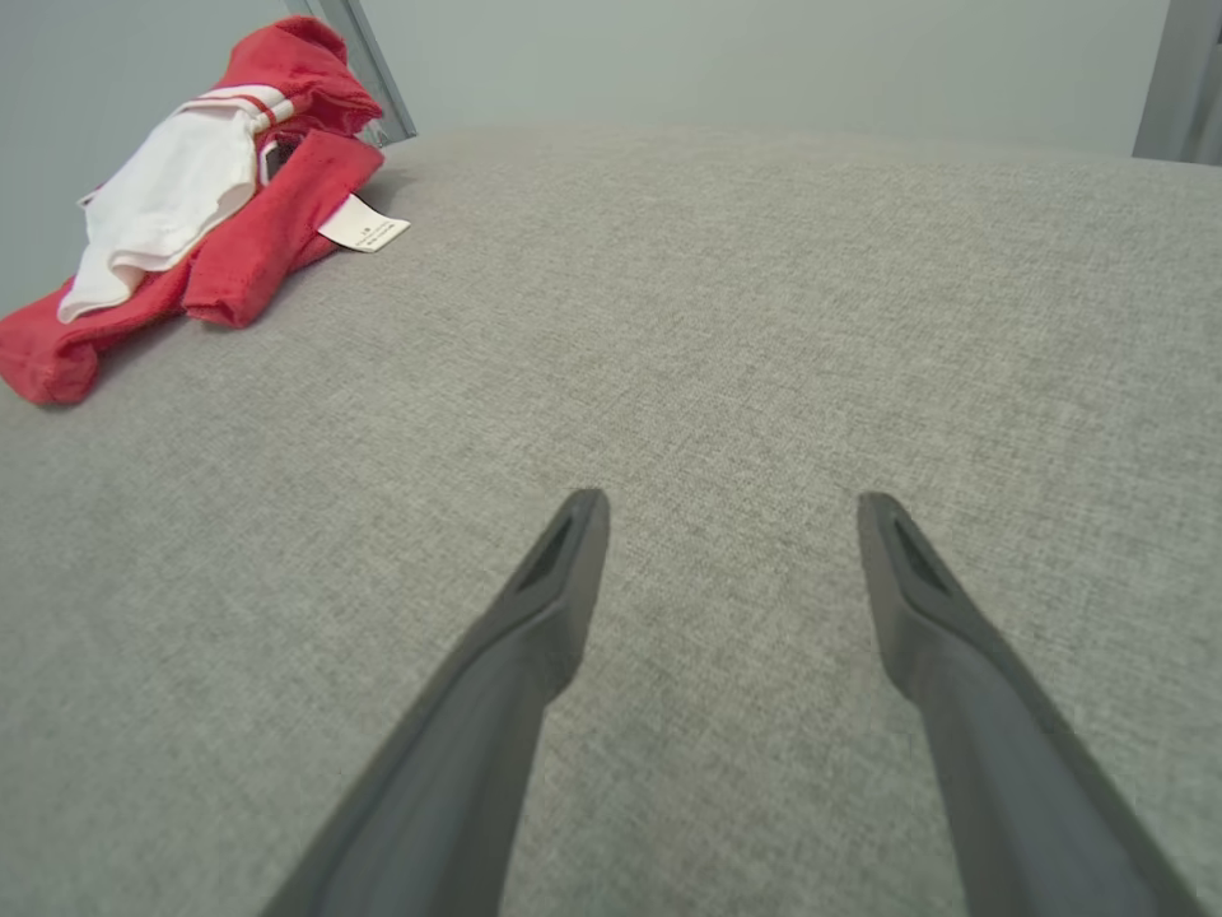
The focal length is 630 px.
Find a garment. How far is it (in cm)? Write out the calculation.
Pixel: (285, 93)
Endpoints: (88, 240), (345, 53)
Size in the image = √((345 - 88)² + (240 - 53)²) = 318 px
Actual size ≈ 15.7 cm
Depth = focal length · actual size / size in the image = 630 · 15.7 / 318 = 31.1 cm
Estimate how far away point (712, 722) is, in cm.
10.6
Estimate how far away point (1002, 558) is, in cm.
11.5
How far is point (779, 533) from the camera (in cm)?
12.9
